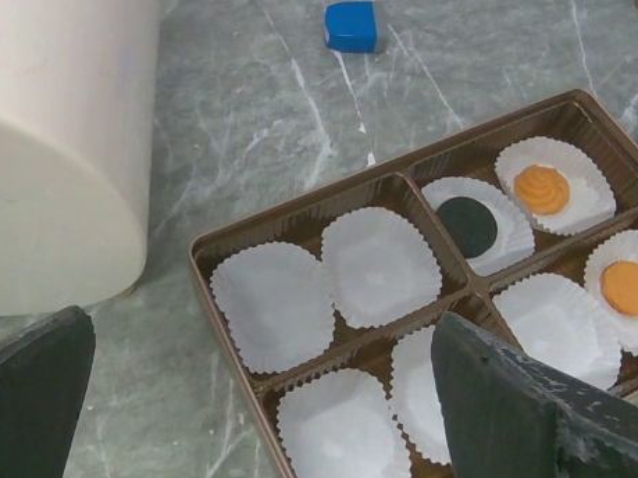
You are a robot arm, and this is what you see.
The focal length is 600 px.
Relative to the orange round cookie at (631, 286), is the camera's pointing error a leftward one?
a: yes
b: no
a
If the gripper moved left, as seen from its wrist camera, would that carry it toward the black round cookie at (469, 220)?
a: no
b: yes
a
Turned a quarter turn clockwise, would the black round cookie at (469, 220) sit above the orange round cookie at (631, 286) in the picture?
a: no
b: yes
b
